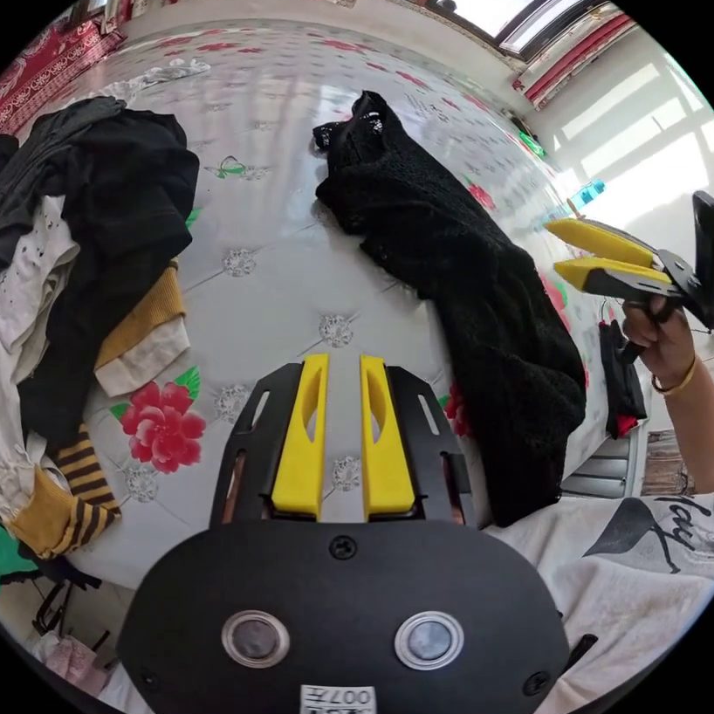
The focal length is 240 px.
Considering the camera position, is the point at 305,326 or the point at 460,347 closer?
the point at 305,326

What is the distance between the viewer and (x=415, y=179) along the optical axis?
29.9 cm

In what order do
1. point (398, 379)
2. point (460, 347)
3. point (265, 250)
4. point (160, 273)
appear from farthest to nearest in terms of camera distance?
point (460, 347)
point (265, 250)
point (160, 273)
point (398, 379)

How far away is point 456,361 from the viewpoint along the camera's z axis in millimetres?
281

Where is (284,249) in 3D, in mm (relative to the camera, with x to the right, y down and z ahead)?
(-75, -112, 233)

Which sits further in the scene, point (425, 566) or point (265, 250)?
point (265, 250)

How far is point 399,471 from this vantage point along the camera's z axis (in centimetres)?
7.0

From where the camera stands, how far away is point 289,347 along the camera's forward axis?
0.216 metres

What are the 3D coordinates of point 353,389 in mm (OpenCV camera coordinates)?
(-3, 31, 231)

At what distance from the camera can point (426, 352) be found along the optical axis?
271 mm

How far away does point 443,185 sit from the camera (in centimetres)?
32.7

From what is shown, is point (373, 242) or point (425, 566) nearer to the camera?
point (425, 566)

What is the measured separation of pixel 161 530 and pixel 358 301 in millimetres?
295

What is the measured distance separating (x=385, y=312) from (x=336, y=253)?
0.083 metres

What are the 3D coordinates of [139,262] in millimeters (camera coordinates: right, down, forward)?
(-163, -72, 132)

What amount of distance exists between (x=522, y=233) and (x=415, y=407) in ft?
1.926

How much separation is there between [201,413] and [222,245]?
16.3cm

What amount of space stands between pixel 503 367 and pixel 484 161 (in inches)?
24.03

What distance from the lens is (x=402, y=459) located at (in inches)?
2.89

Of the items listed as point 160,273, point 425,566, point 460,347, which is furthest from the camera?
point 460,347

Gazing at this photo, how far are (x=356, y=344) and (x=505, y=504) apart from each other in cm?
27.8

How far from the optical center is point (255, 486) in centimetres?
6.2

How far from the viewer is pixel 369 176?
24.1cm
